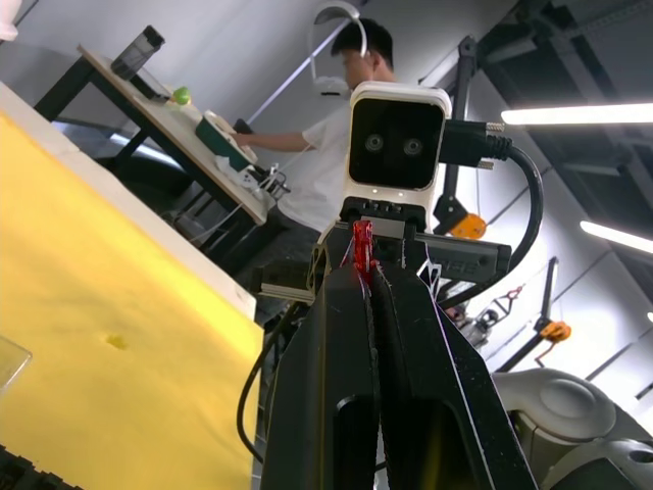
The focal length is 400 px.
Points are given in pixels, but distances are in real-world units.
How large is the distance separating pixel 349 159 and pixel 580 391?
253mm

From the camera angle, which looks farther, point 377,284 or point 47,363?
point 47,363

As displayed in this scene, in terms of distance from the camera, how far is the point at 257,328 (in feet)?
2.082

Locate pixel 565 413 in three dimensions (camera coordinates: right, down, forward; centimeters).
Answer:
(17.5, 12.2, 28.5)

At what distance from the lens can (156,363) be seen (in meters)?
0.377

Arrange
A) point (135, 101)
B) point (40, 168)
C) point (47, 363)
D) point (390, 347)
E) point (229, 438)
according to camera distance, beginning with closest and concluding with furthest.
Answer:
point (390, 347)
point (47, 363)
point (229, 438)
point (40, 168)
point (135, 101)

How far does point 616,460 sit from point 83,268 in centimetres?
46.7

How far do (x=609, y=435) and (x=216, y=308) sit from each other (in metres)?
0.466

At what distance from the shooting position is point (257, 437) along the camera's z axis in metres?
0.398

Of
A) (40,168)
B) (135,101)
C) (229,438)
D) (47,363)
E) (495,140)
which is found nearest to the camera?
(495,140)

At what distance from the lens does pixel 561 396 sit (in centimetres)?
29.7

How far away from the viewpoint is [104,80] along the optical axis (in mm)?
1318

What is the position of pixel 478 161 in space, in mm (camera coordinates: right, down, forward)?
(74, -40, 191)

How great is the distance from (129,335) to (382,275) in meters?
0.364

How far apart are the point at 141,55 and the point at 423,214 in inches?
56.43

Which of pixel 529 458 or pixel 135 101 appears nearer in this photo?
pixel 529 458

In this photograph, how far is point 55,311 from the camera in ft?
1.087

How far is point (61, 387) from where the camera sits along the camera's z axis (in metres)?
0.277

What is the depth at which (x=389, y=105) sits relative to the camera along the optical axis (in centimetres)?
18.4

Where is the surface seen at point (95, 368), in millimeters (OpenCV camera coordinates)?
(-181, 97, 316)

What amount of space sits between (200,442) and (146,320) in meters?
0.146

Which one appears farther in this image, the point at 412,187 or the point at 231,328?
the point at 231,328

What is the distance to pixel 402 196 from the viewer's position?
20.2 cm
